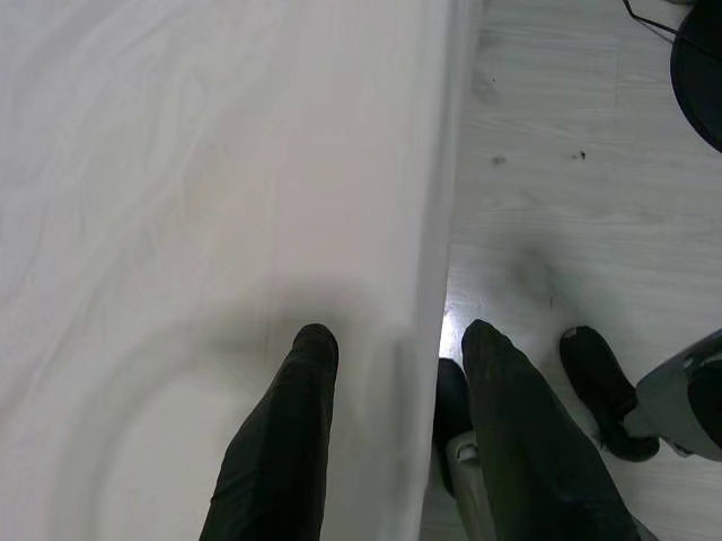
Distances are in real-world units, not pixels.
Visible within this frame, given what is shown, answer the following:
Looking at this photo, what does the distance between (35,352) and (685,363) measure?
0.509m

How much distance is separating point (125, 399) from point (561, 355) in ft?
1.908

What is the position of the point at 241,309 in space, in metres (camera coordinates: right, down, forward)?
(-0.060, 0.019, 0.223)

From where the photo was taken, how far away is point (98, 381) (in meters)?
0.218

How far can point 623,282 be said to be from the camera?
2.134 ft

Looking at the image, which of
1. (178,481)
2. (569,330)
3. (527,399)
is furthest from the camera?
(569,330)

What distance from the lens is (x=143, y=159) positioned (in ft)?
0.774

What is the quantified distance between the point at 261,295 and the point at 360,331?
0.052m

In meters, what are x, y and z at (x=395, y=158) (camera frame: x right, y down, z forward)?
(0.016, -0.058, 0.235)

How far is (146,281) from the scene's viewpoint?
8.88 inches

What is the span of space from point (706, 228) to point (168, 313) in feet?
2.403

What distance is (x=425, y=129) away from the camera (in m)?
0.240

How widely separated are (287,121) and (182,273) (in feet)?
0.311

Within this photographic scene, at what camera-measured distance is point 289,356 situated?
3.68 inches

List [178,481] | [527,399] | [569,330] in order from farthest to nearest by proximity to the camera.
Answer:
[569,330] → [178,481] → [527,399]

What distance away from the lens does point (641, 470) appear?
0.613 m

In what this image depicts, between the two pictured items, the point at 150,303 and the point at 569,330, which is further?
the point at 569,330

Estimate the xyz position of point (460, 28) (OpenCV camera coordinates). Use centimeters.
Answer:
(5.4, -13.6, 25.4)

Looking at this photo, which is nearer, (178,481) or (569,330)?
(178,481)

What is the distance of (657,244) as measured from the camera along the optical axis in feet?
2.144

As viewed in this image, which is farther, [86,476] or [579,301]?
[579,301]

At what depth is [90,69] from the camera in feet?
0.802
